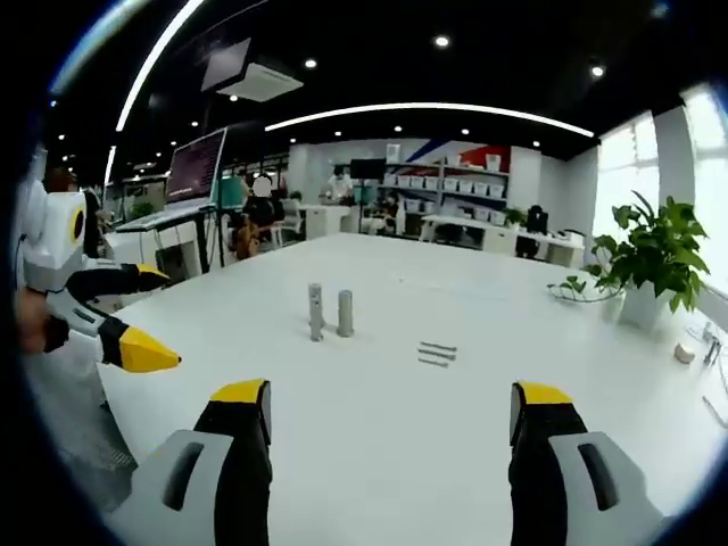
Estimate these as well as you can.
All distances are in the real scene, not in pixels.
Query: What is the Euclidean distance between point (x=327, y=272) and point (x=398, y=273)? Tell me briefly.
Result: roughly 18.7 cm
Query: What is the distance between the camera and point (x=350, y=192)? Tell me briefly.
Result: Somewhere near 445.5 cm.
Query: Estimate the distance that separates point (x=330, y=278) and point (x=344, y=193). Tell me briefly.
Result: I'd say 435.5 cm.
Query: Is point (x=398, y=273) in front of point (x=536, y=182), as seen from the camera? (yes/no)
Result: yes
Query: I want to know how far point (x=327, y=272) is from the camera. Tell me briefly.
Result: I'd say 61.1 cm.
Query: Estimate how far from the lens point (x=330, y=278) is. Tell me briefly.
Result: 56.8 cm, roughly.
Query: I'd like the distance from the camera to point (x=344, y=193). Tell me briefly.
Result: That's 455.3 cm.
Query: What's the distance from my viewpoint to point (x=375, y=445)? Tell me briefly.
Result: Close to 17.1 cm.
